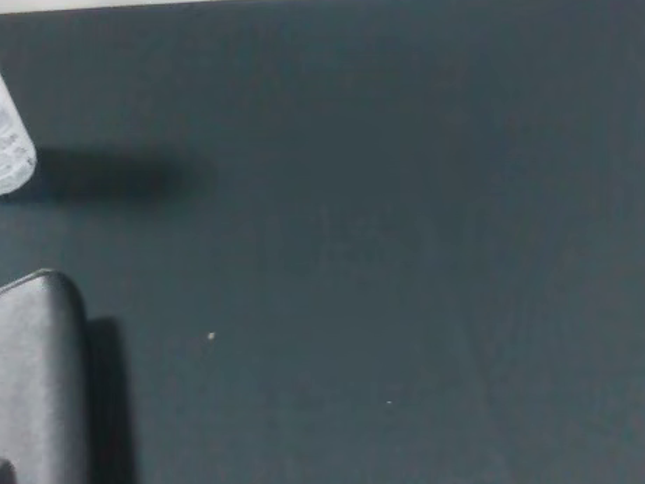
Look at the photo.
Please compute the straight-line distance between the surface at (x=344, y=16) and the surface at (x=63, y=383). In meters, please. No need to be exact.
0.37 m
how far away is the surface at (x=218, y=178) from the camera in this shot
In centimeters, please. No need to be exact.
51 cm
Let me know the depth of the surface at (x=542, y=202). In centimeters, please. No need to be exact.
49 cm
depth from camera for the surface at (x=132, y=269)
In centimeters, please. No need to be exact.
46 cm
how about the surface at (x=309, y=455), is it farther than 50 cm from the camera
no
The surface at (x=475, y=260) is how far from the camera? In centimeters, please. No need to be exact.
46 cm
